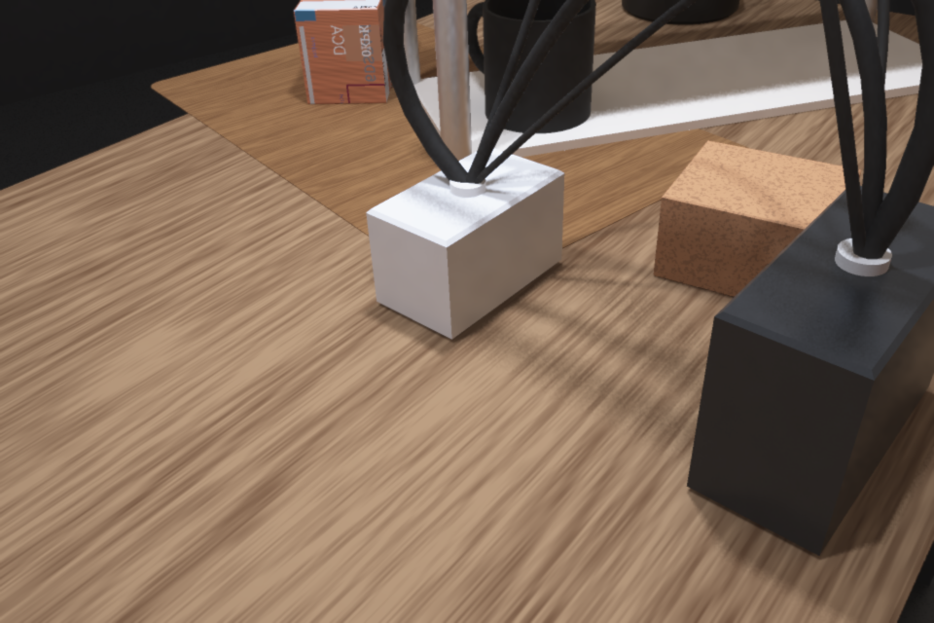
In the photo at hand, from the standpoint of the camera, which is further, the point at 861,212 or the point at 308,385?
the point at 308,385

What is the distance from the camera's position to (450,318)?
43.1cm

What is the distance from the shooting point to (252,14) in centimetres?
322.5

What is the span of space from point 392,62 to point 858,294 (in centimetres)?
24.5

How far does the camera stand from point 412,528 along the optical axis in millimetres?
344

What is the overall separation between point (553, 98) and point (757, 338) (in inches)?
13.83

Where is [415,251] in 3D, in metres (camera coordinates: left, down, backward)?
(0.025, -0.029, -0.424)

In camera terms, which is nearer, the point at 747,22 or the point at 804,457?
the point at 804,457

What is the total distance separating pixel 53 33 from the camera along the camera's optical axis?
9.387ft

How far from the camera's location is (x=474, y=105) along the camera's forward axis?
667 mm

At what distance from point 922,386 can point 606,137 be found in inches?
11.92

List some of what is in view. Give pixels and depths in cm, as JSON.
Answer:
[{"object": "box", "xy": [737, 214], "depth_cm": 43.6}]

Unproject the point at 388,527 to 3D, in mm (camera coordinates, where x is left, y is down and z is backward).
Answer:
(31, 86, -345)

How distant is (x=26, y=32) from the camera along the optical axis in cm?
281.3

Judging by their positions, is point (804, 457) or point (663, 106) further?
point (663, 106)

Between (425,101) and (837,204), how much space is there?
15.24 inches

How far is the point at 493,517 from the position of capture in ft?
1.139

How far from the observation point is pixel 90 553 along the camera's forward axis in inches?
13.38
